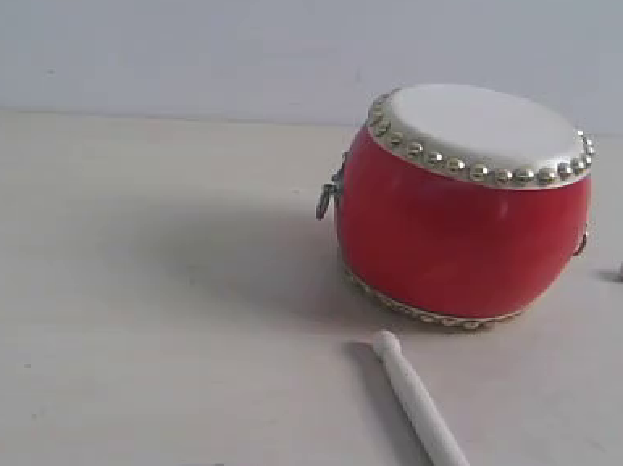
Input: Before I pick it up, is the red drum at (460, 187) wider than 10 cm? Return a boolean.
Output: true
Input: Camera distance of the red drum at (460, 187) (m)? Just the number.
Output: 0.41
